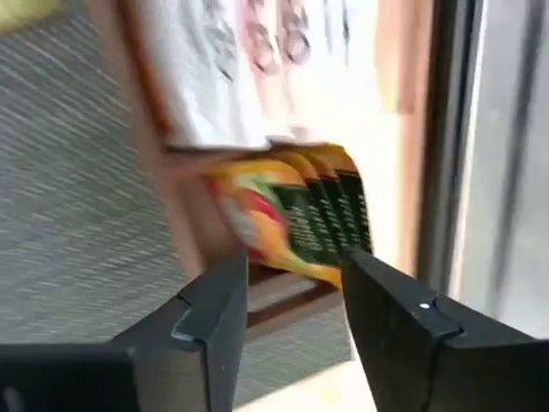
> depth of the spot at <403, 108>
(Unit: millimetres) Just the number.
237
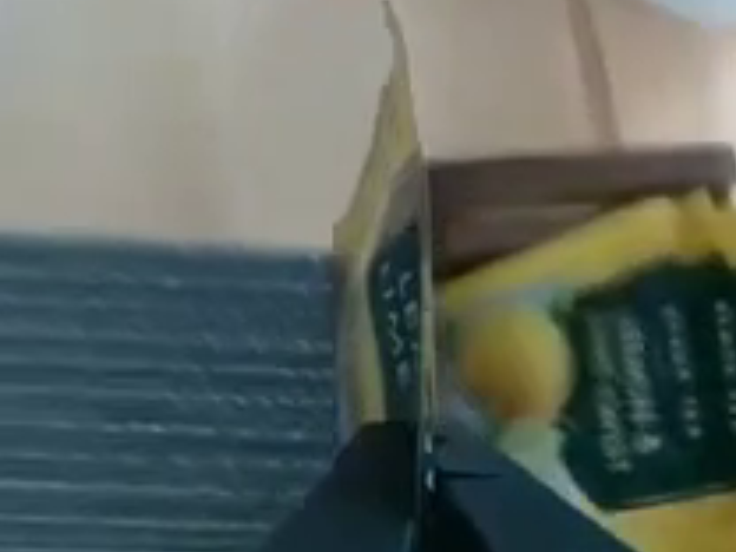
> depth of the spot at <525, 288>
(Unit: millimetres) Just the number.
226
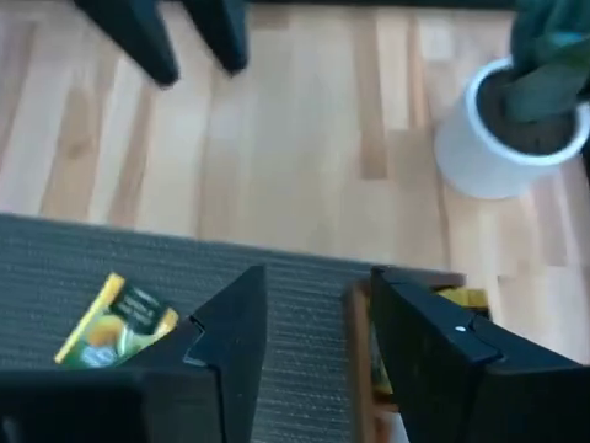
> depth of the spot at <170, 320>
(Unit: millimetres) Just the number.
312
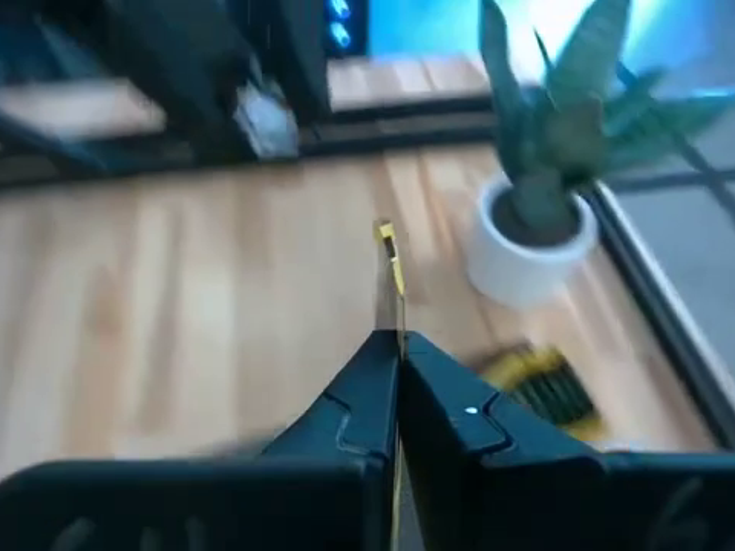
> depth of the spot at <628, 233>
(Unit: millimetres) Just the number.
480
